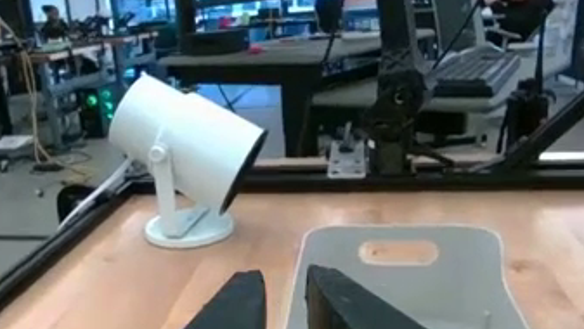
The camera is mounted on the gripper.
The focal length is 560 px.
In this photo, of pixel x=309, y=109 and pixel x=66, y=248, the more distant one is pixel x=309, y=109.
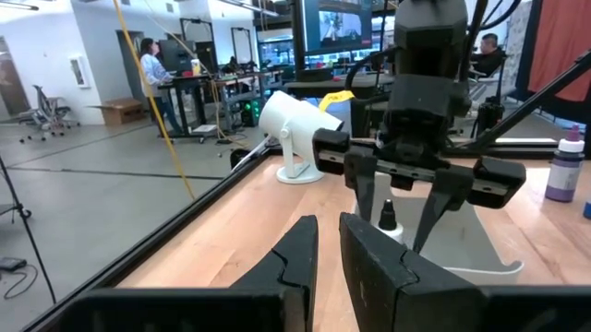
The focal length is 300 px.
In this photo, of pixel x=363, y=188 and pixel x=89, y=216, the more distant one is pixel x=89, y=216.
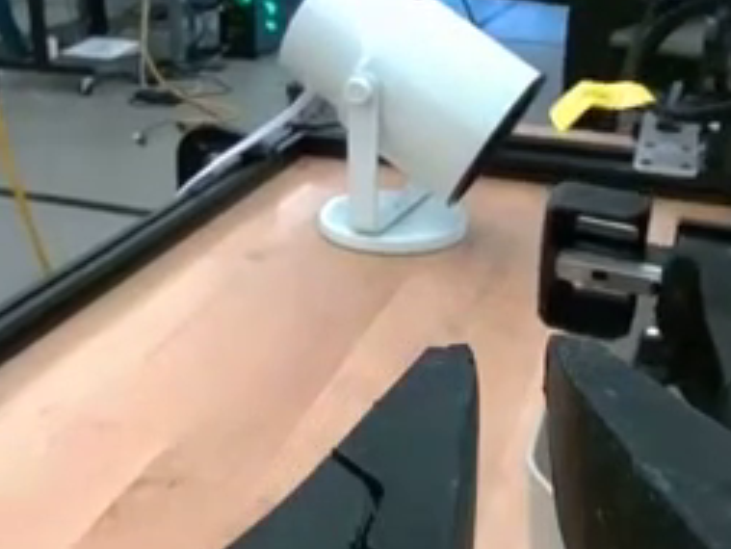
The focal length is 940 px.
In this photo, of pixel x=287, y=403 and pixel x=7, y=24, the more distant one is pixel x=7, y=24.
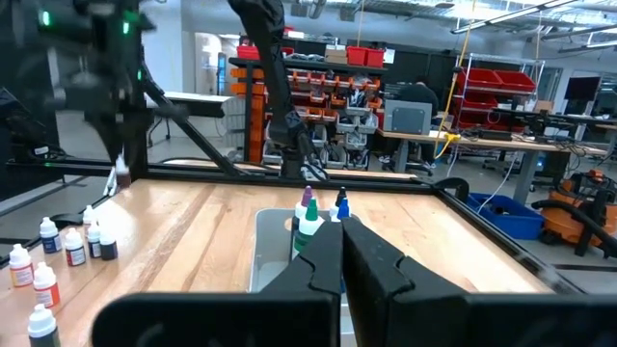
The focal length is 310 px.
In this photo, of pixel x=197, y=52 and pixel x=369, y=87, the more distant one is pixel x=197, y=52.
